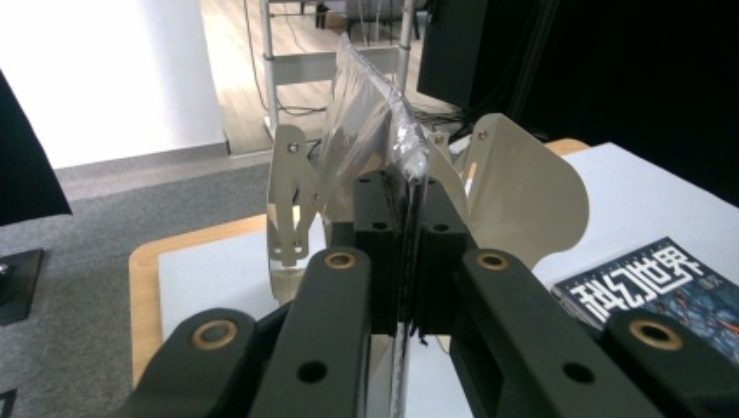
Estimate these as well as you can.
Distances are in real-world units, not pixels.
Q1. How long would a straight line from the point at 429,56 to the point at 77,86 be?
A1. Roughly 1.6 metres.

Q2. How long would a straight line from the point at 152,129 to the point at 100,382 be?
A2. Roughly 1.0 metres.

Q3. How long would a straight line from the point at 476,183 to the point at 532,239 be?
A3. Roughly 0.1 metres.

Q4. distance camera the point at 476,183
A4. Roughly 0.4 metres.

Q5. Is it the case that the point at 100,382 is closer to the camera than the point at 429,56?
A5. Yes.

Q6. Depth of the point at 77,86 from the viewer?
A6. Roughly 1.4 metres.

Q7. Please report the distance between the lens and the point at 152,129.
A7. Roughly 1.6 metres.

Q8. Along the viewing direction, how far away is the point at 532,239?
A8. Roughly 0.3 metres.

